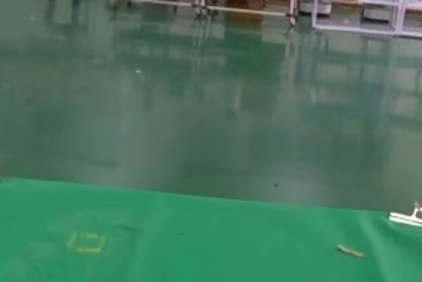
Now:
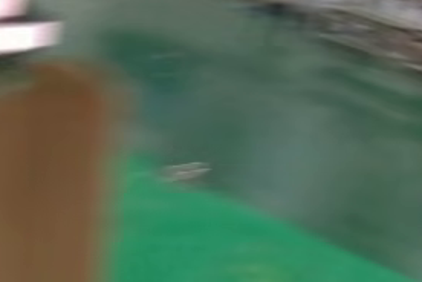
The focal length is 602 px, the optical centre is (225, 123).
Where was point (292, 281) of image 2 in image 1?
[124, 236]
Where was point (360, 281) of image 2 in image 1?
[191, 215]
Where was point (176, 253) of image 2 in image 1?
out of view
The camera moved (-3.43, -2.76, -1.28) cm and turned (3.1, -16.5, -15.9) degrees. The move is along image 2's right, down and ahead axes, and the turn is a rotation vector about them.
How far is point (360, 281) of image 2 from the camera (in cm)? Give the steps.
Same point in image 1: (191, 215)
Lens distortion: small
With the camera's turn undone = (191, 215) rotated by (-3.1, 16.5, 15.9) degrees = (335, 262)
Parallax in x = 335 - 360 = -25 px
Pixels from centre = 335 - 225 = 110 px
Depth = (focal length * move right - pixels from centre * move ahead) / parallax = (602 * (-3.43) - 110 * (-1.28)) / (-25) = (-2064.86 - (-140.8)) / (-25) = -1924.06 / (-25) = 77.0 cm
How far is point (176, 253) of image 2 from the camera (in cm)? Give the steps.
Same point in image 1: out of view, so can't triangulate
Estimated depth ≈ 69.1 cm
